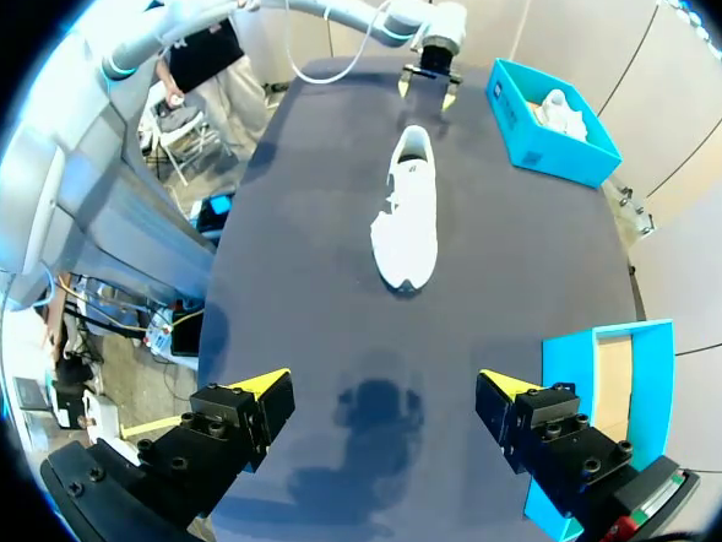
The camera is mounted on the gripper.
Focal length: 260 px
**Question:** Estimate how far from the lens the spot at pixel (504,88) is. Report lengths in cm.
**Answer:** 48.2 cm.

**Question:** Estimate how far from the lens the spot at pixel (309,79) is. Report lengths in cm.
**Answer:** 68.8 cm.

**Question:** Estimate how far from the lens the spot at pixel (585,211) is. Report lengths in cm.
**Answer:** 44.9 cm.

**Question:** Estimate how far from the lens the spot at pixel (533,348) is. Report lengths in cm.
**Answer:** 36.8 cm.

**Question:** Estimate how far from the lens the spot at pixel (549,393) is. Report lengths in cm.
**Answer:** 6.4 cm.

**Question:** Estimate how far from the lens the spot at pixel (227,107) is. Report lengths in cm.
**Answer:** 105.8 cm.

